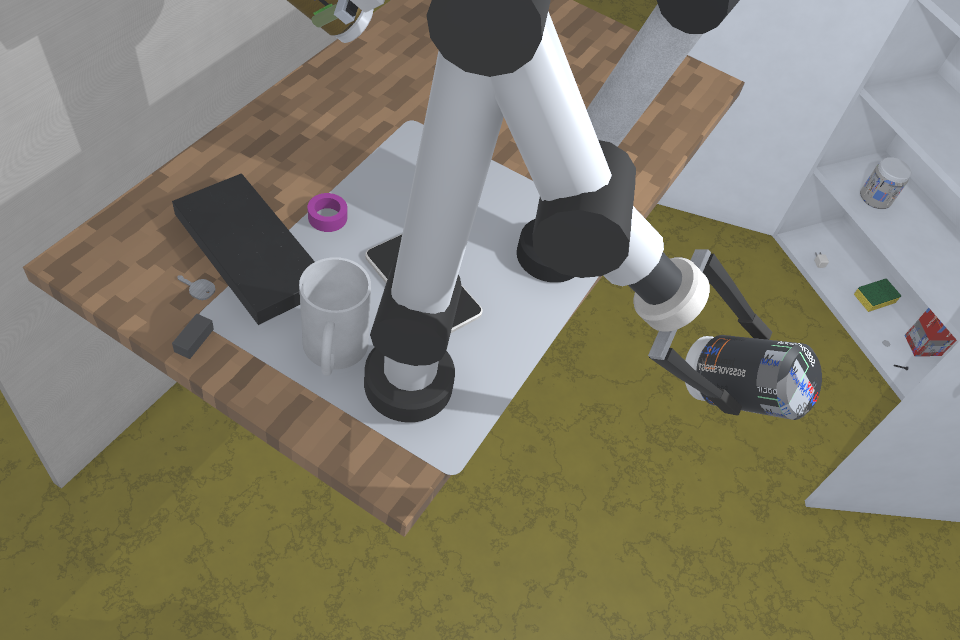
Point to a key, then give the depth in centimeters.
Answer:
[199,288], 101.6 centimeters

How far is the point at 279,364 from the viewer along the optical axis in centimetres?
97.2

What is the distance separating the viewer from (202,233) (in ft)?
3.399

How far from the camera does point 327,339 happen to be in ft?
2.931

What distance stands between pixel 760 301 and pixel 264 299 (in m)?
1.551

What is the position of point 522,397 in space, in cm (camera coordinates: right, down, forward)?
(9.4, 17.2, 195.7)

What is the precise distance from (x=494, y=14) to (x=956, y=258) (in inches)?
72.09

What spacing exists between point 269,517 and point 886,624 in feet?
4.054

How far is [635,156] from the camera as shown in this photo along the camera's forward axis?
125.4 centimetres

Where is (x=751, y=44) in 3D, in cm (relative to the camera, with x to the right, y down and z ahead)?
(60.2, -61.1, 195.6)

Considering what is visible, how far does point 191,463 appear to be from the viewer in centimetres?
176.3

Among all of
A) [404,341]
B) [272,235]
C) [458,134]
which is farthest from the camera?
[272,235]

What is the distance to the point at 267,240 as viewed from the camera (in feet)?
3.420

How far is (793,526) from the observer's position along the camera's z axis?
1.851 metres

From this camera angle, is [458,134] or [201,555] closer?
[458,134]

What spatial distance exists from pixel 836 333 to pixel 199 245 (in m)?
1.671

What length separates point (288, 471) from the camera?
5.839 ft

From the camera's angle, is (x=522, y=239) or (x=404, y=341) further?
(x=522, y=239)
